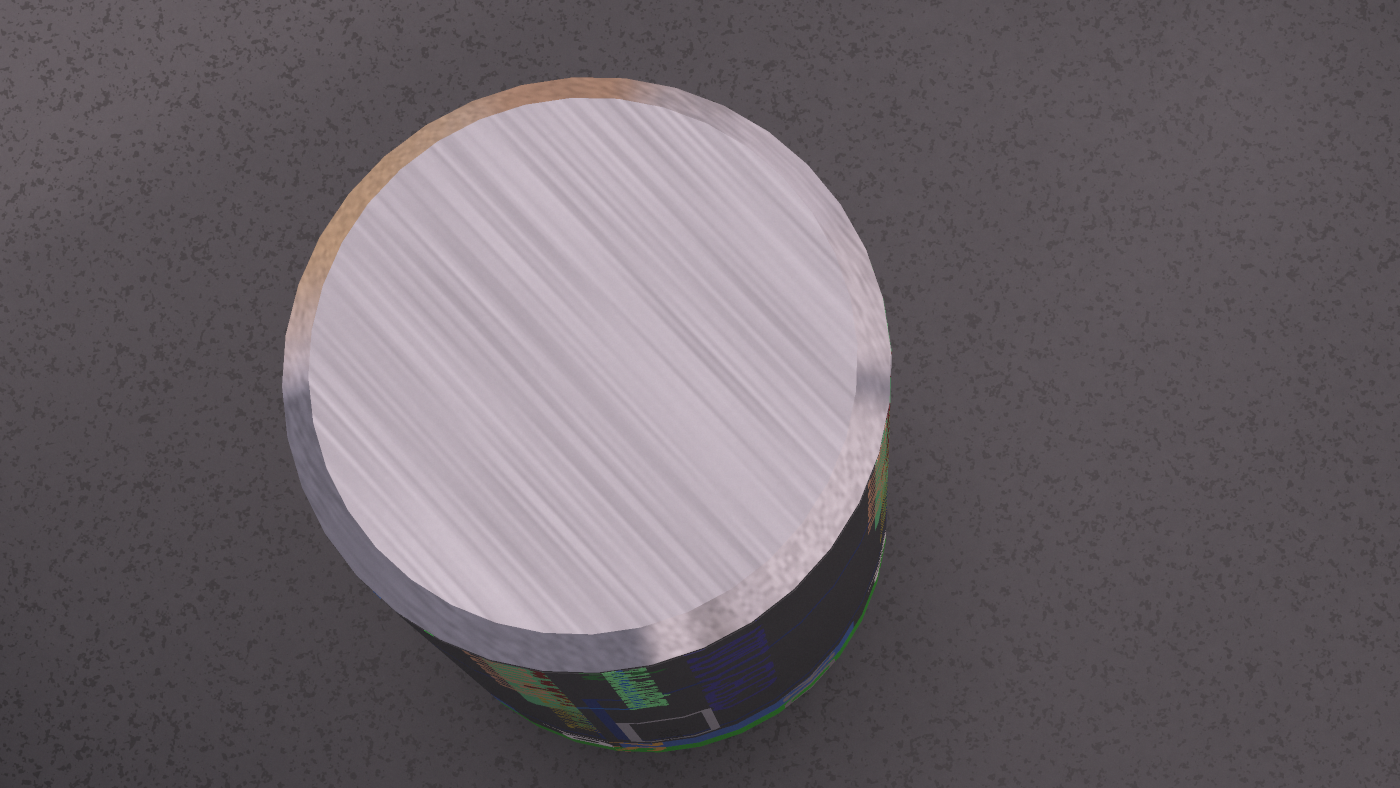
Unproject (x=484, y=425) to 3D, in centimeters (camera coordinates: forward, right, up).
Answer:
(33.5, -2.6, -0.4)

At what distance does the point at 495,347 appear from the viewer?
337 millimetres

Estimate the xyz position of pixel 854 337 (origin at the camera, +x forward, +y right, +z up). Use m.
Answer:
(0.335, 0.018, 0.007)

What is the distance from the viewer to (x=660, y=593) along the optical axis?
0.330 meters

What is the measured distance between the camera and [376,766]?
0.438 m

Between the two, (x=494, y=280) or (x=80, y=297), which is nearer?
(x=494, y=280)

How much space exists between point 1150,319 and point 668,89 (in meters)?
0.127

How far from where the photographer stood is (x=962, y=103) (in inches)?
17.93

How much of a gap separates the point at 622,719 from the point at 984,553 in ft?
0.264

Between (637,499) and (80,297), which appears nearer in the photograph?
(637,499)

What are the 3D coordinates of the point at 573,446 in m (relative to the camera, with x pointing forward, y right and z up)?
(0.334, -0.015, -0.006)

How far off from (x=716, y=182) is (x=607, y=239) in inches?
0.59

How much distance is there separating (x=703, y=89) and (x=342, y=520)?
146mm

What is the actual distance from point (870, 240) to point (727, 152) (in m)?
0.113

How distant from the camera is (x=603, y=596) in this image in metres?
0.330

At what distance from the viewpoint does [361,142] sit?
46.0 cm

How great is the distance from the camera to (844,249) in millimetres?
339

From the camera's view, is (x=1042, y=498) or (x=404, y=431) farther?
(x=1042, y=498)

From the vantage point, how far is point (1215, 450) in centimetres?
44.1

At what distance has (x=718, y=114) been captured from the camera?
0.344 m
